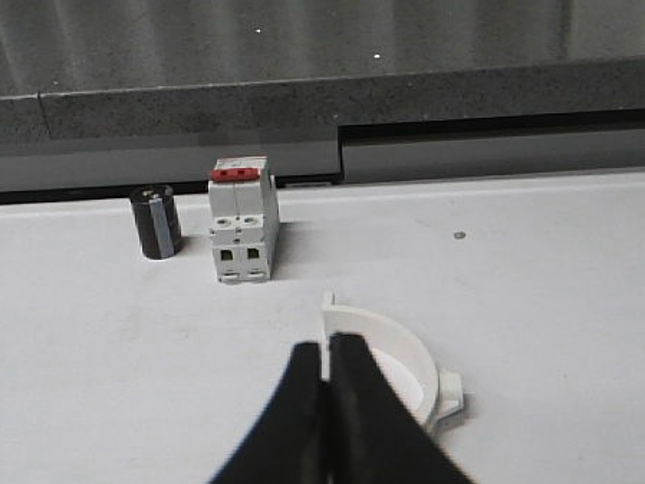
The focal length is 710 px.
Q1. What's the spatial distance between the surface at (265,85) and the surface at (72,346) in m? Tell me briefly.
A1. Estimated: 0.232 m.

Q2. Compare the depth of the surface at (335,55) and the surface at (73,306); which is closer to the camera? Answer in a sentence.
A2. I'd say the surface at (73,306).

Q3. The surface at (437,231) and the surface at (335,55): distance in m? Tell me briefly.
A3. Just about 0.176 m.

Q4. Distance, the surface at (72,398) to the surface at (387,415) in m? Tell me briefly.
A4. Estimated: 0.341 m.

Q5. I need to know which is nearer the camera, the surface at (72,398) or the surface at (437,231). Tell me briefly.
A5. the surface at (72,398)

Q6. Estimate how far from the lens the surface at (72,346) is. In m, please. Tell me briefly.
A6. 0.431 m, roughly.

